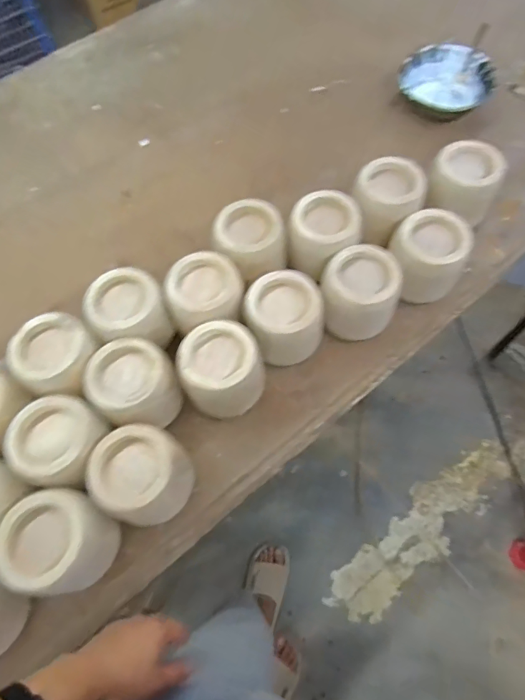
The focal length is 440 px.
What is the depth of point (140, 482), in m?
0.616
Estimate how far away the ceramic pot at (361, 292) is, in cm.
79.2
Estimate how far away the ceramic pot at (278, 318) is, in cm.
77.6
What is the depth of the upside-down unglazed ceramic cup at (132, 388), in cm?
73.6
